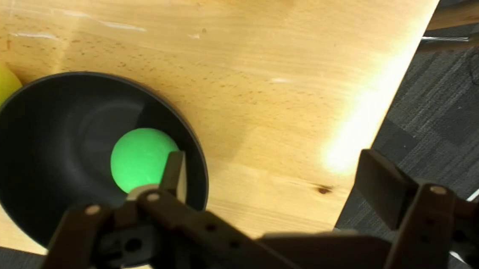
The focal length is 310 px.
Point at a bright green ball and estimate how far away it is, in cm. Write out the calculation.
Pixel: (143, 159)
Opposite edges: (122, 189), (157, 129)
Span in the image = √((157 − 122)² + (189 − 129)²) = 69 px
True span ≈ 6.0 cm
Depth = focal length × true span / span in the image = 310 × 6.0 / 69 = 27.0 cm
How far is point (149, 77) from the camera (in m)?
0.286
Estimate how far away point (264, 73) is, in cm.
27.8
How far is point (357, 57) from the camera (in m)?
0.269
